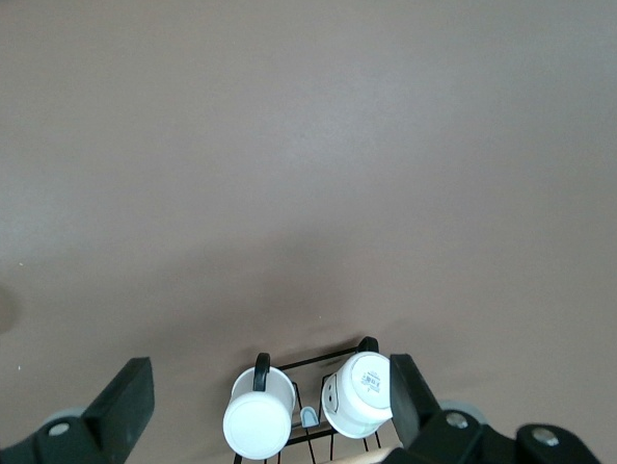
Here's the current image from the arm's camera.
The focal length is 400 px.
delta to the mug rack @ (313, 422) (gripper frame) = 0.034m to the right / 0.261m down / 0.348m forward
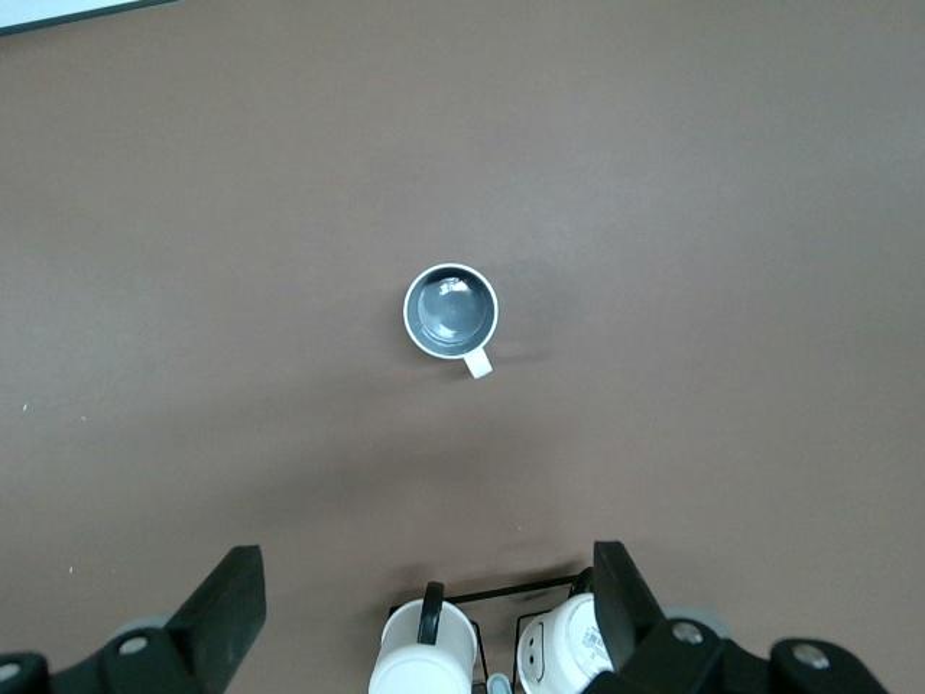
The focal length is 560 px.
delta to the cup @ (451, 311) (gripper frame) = 0.000m to the right / 0.051m up / 0.410m forward
